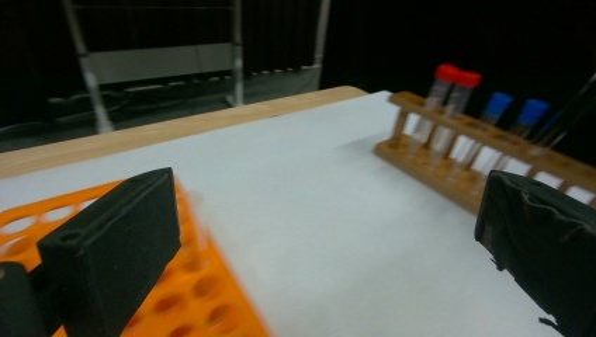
(1) Distance of the spot at (55, 188) from the lens?
Solution: 0.307m
(2) What's the depth to the orange rack near (183, 295)?
Solution: 0.176m
(3) depth of the spot at (413, 215)
Solution: 0.325m
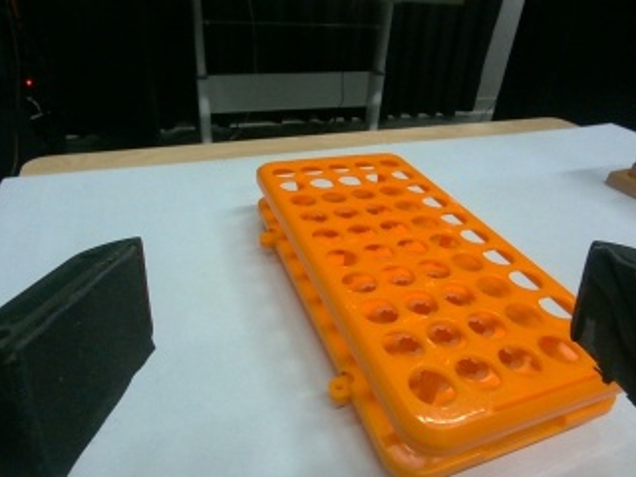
(4) Distance of the spot at (342, 257) from the lens?
Solution: 0.247m
(5) What's the depth to the spot at (171, 68)?
Solution: 1.969m
(6) depth of the empty orange tube rack near (416, 299)
Solution: 0.220m
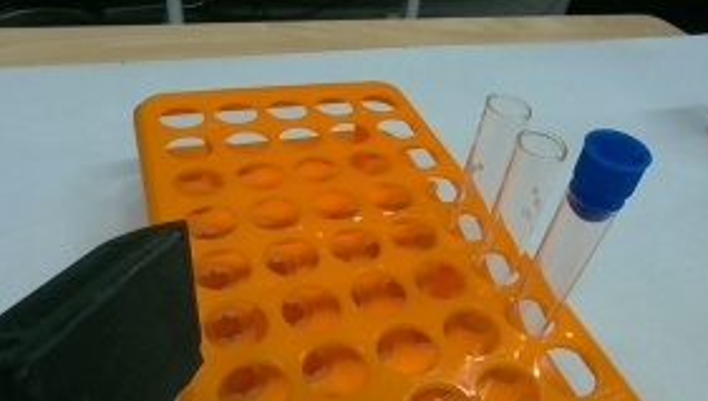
(7) Distance of the blue-capped tube near (595, 203) from the lens?
Solution: 0.132m
(8) What's the depth to the spot at (696, 155)?
Solution: 0.362m
(9) depth of the spot at (311, 321)
Solution: 0.171m
